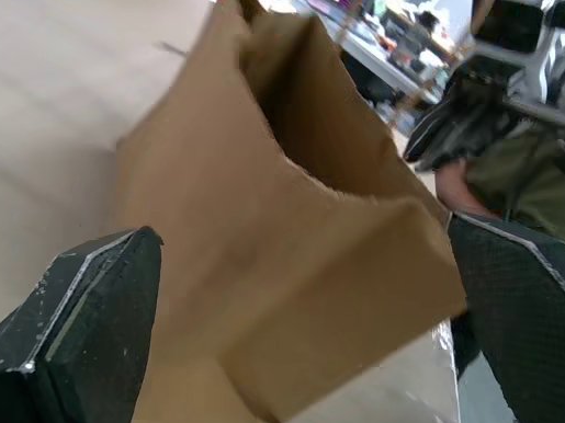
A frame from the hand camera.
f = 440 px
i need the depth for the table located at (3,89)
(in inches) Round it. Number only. 12
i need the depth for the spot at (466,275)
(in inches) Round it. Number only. 4
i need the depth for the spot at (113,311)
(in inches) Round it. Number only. 3
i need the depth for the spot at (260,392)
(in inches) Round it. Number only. 8
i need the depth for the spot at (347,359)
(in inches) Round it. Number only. 7
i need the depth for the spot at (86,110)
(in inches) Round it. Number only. 13
